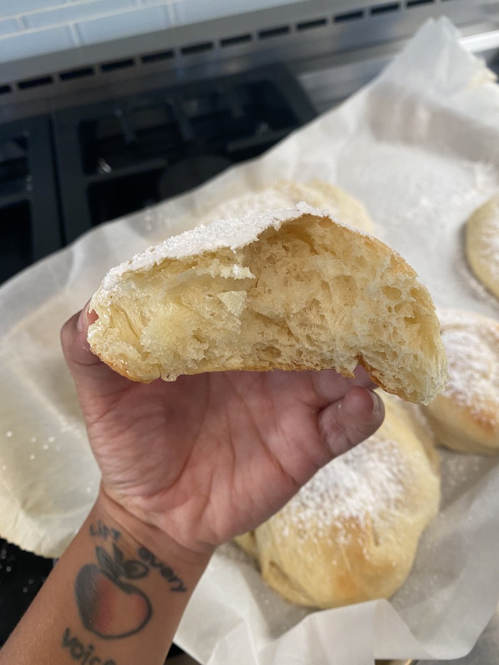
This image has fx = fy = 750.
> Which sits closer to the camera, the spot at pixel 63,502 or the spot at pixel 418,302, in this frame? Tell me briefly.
I'd say the spot at pixel 418,302.
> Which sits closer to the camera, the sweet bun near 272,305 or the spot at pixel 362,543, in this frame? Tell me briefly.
I'd say the sweet bun near 272,305.
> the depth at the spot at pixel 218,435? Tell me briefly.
31.4 cm, roughly.
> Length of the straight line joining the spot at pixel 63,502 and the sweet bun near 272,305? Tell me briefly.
17.1 cm or so.
